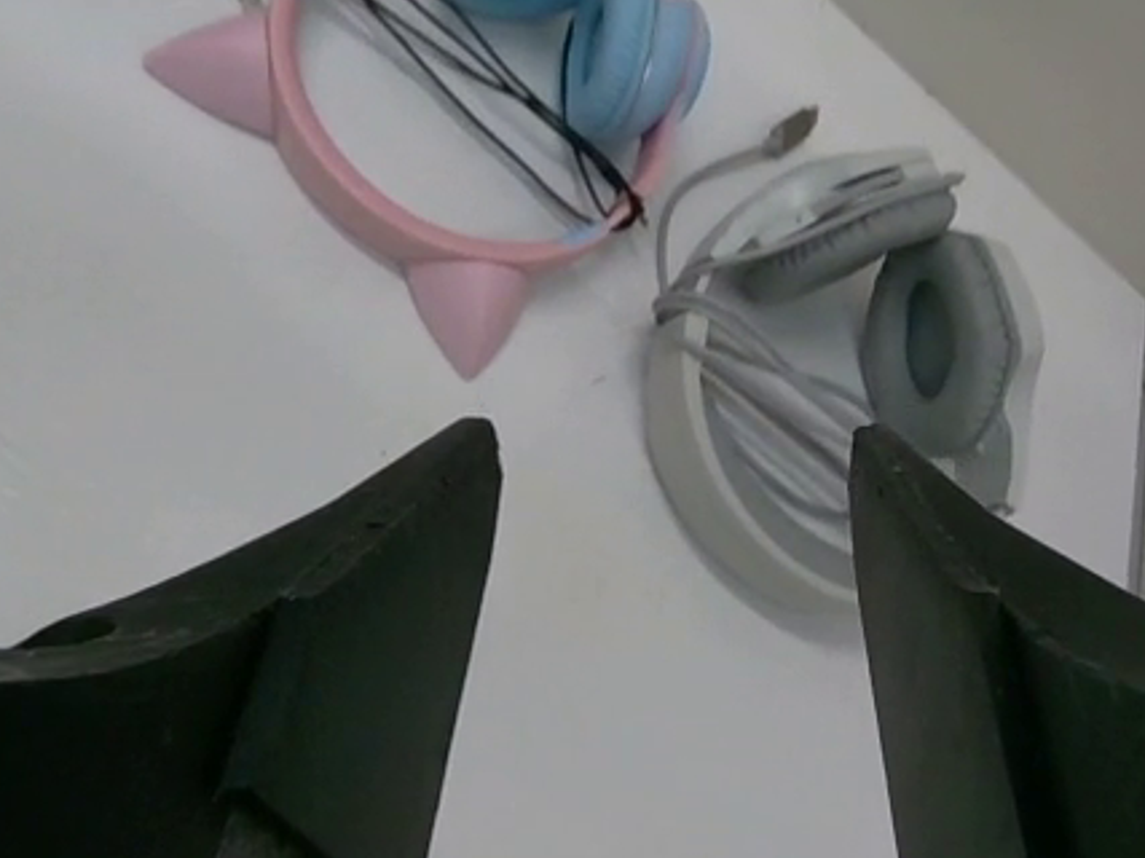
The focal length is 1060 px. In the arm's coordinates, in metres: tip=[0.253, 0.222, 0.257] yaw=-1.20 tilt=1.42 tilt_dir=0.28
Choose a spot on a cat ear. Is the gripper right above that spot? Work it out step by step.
Cat ear: at (213, 65)
Where the gripper would land: (266, 699)
Error right in the image ≈ -0.070 m
Error up in the image ≈ 0.217 m
Image right, in the arm's axes = (cos(yaw), sin(yaw)) = (cos(-1.20), sin(-1.20)) = (0.362, -0.932)
Image up, in the arm's axes = (-sin(yaw), cos(yaw)) = (0.932, 0.362)
Move = error right * image right + error up * image up = -0.070 * (0.362, -0.932) + 0.217 * (0.932, 0.362) = (0.177, 0.144) m
New position = tip + move = (0.253, 0.222) + (0.177, 0.144) = (0.430, 0.366) m
Distance to move = sqrt(0.177^2 + 0.144^2) = 0.228 m
Lined up (within 0.02 m)? 0.228 >= 0.02, so no
